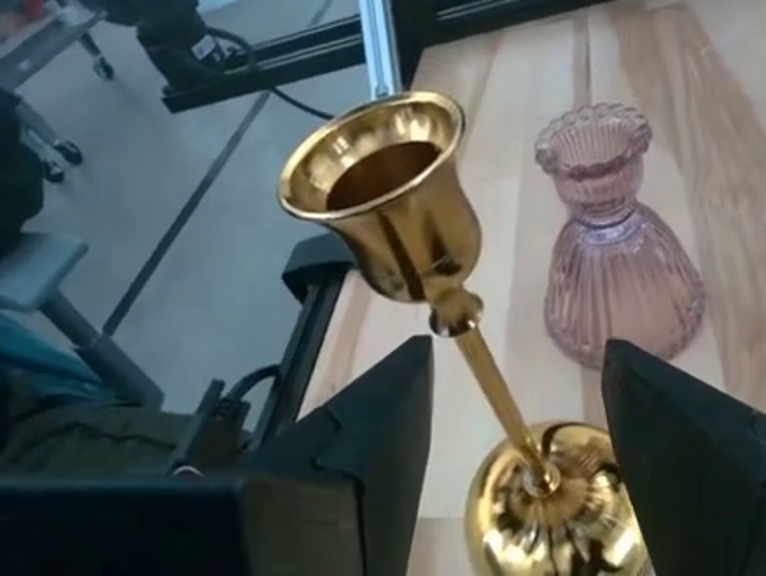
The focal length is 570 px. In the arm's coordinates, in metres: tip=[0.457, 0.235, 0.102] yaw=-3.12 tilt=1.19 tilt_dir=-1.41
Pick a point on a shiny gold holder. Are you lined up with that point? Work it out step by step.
Shiny gold holder: at (369, 182)
Spot straight below the gripper: (609, 554)
Error right in the image ≈ -0.017 m
Error up in the image ≈ 0.016 m
Image right, in the arm's axes = (cos(yaw), sin(yaw)) = (cos(-3.12), sin(-3.12)) = (-1.000, -0.022)
Image up, in the arm's axes = (-sin(yaw), cos(yaw)) = (0.022, -1.000)
Move = error right · image right + error up · image up = -0.017 · (-1.000, -0.022) + 0.016 · (0.022, -1.000) = (0.017, -0.016) m
New position = tip + move = (0.457, 0.235) + (0.017, -0.016) = (0.474, 0.219) m
Length of the move = √(0.017² + (-0.016)²) = 0.023 m
Lined up (within 0.02 m)? 0.023 ≥ 0.02, so no
